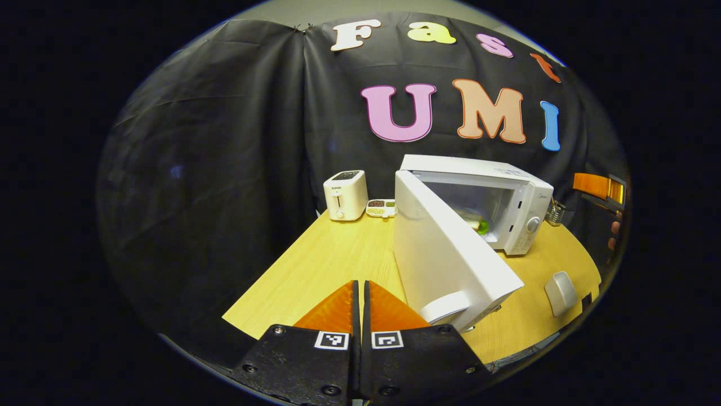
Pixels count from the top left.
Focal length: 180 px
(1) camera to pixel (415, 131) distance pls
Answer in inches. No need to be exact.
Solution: The distance from the camera to pixel (415, 131) is 25 in.
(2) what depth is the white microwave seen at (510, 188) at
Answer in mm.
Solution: The camera sees the white microwave seen at (510, 188) at a depth of 309 mm.
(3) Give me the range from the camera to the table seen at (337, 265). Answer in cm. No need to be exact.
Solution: Along the camera's viewing axis, the table seen at (337, 265) is 44 cm out.
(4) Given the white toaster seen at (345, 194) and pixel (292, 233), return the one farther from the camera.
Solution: Seen from the camera, of the white toaster seen at (345, 194) and pixel (292, 233) the further one is pixel (292, 233).
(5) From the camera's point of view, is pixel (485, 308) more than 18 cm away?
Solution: no
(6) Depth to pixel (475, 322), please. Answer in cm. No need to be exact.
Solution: Pixel (475, 322) appears at a camera distance of 10 cm.
